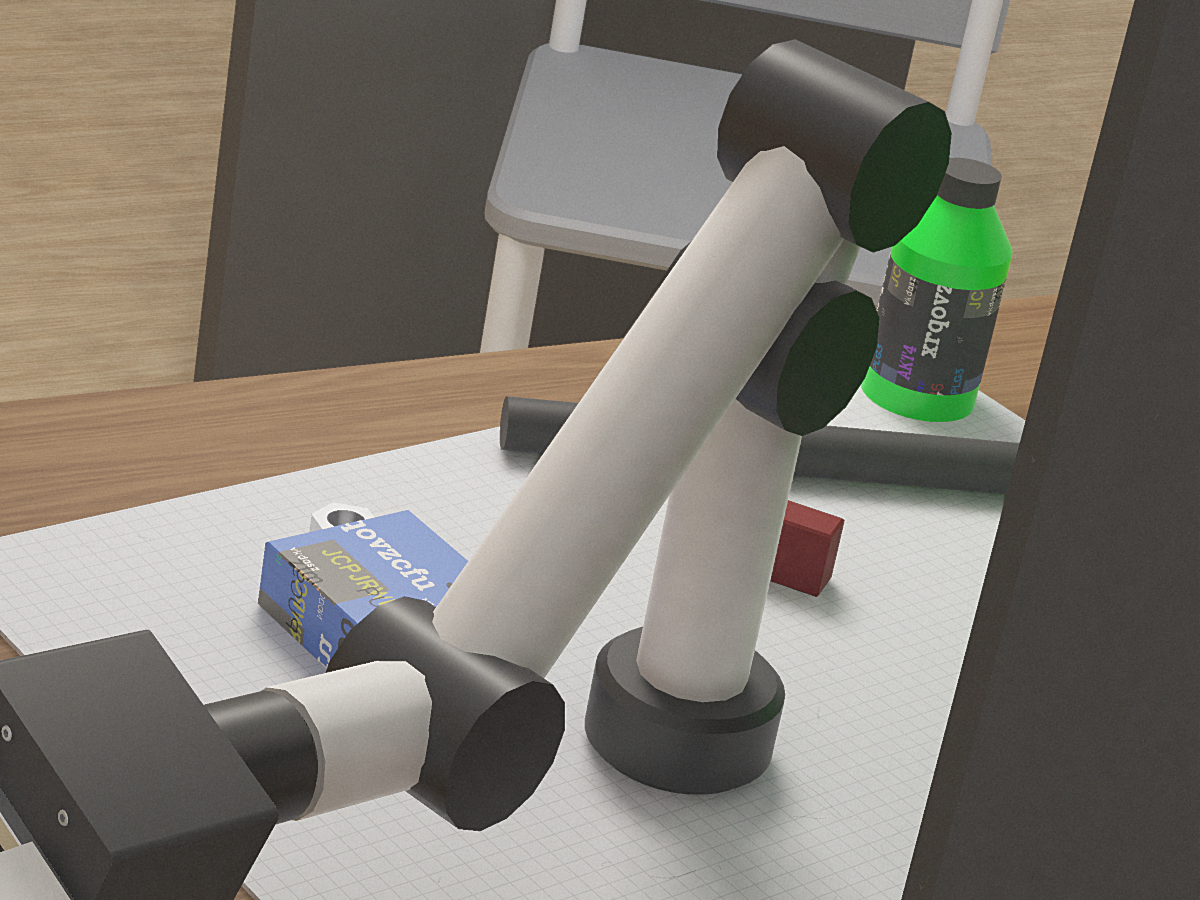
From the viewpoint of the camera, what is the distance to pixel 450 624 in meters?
1.01

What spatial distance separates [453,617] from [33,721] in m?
0.17

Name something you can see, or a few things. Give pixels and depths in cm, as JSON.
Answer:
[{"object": "bottle", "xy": [942, 301], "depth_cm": 144.2}]

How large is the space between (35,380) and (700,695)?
79.62 inches

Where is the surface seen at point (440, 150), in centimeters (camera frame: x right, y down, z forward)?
(-15.7, -29.4, 296.8)

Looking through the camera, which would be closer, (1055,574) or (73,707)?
(1055,574)

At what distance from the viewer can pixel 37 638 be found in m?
1.18

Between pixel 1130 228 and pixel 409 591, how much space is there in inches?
23.41

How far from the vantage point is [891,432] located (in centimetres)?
139.9

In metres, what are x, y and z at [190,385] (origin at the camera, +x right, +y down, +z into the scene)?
(-0.188, -0.030, 1.388)

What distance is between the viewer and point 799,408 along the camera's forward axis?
1.08 m

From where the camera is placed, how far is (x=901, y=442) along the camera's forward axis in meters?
1.40

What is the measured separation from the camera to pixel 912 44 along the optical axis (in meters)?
3.20

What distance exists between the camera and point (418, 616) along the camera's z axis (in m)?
1.02

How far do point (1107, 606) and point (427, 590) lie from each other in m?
0.52

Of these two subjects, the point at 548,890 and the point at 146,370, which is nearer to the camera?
the point at 548,890

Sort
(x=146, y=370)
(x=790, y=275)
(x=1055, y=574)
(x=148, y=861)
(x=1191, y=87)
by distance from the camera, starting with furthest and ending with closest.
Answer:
(x=146, y=370) > (x=790, y=275) > (x=148, y=861) > (x=1055, y=574) > (x=1191, y=87)

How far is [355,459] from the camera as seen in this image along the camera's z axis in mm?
1347
